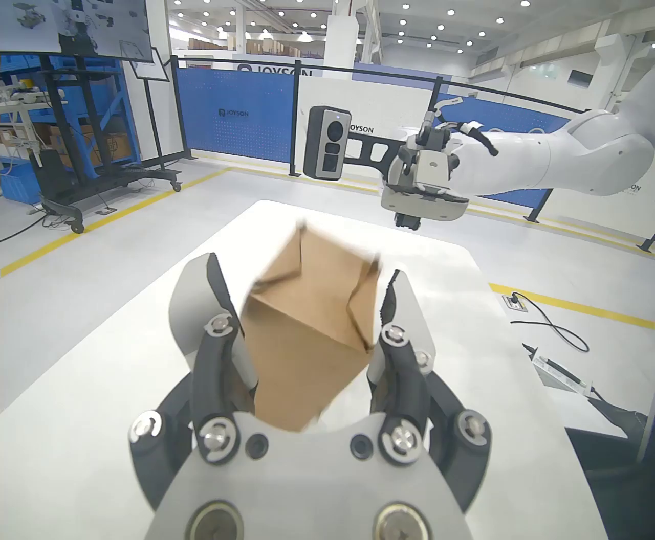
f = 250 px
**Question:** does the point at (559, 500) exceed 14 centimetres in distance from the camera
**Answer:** yep

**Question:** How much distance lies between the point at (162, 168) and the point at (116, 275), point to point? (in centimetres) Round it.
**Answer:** ~193 centimetres

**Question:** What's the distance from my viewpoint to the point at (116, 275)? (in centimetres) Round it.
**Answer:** ~127 centimetres

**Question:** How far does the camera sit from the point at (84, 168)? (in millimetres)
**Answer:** ~1863 millimetres

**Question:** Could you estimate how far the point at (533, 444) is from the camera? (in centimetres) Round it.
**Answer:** ~25 centimetres

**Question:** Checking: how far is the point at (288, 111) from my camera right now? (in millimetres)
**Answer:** ~2674 millimetres

